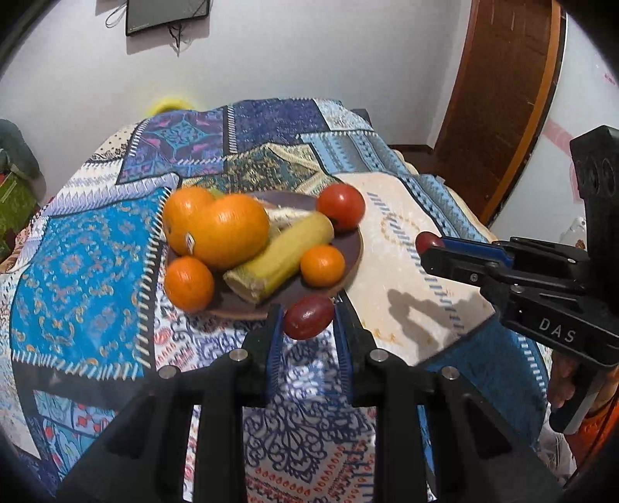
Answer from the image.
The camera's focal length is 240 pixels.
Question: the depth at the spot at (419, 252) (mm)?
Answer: Its depth is about 147 mm.

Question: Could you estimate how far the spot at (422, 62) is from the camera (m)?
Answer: That's 1.221 m.

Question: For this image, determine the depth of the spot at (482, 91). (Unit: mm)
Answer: Roughly 1176 mm from the viewpoint.

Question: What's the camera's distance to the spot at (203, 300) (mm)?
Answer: Estimated at 143 mm.

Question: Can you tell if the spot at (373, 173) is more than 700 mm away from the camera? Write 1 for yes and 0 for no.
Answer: 0

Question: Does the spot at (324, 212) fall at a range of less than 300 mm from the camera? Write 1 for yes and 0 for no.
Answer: 1

